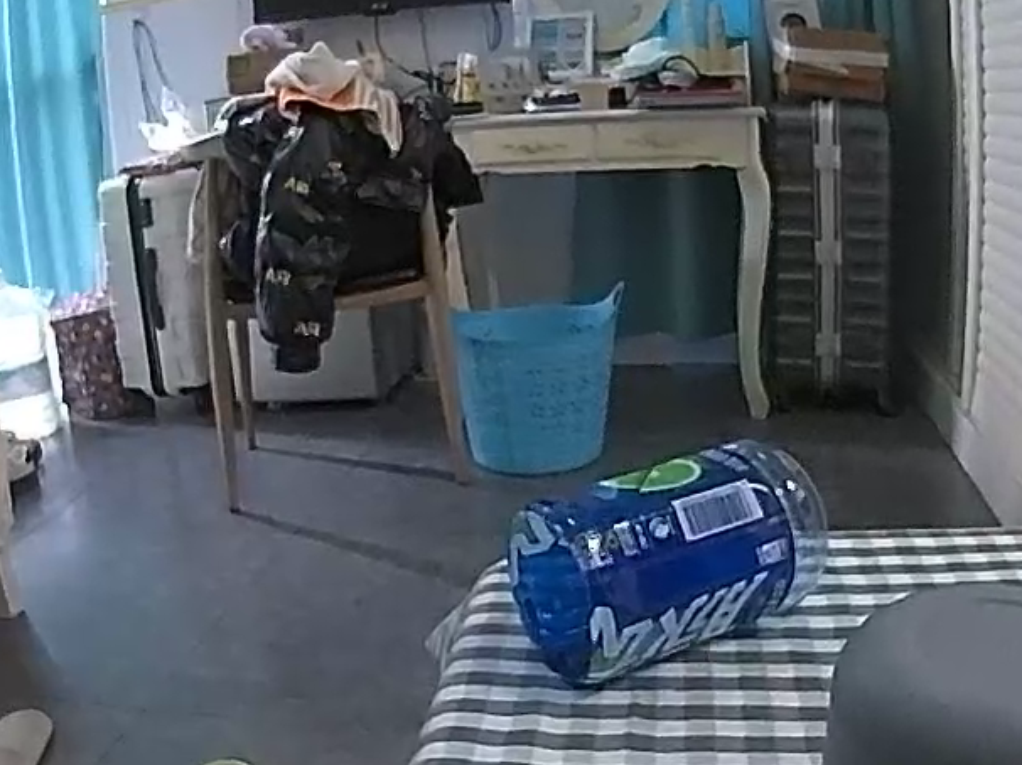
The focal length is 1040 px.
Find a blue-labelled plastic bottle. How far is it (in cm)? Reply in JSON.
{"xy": [651, 563], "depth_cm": 35.8}
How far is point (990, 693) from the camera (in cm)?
17.7
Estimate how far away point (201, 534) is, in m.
1.867
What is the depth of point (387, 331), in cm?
257.5
